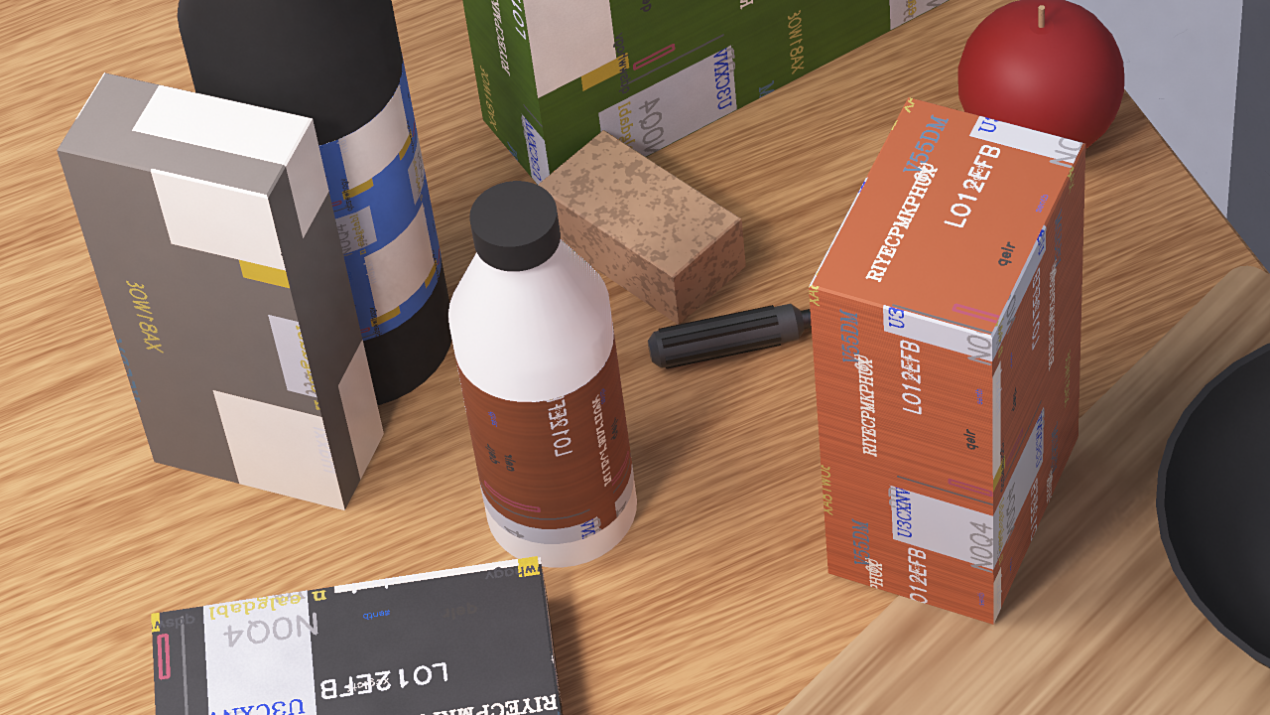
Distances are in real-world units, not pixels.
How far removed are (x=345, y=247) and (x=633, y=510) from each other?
147mm

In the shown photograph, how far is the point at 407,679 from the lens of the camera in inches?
48.89

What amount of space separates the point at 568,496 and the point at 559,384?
64mm

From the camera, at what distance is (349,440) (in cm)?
131.4

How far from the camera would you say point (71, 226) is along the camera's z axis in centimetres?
143.1

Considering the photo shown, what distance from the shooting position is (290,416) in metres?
1.288

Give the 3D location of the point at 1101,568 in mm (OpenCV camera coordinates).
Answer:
(171, 77, 1279)

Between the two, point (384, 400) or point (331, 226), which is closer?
point (331, 226)

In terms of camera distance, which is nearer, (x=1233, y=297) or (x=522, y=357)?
(x=522, y=357)

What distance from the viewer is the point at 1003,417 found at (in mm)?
1188

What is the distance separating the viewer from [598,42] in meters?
1.364

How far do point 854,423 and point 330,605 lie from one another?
206 mm

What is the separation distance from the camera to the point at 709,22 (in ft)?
4.571

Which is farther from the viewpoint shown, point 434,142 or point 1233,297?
point 434,142

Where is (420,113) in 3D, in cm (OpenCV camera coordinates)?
(-9.0, -10.2, 145.4)

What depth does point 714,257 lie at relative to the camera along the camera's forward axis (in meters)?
1.364

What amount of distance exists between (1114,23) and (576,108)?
1.305 metres
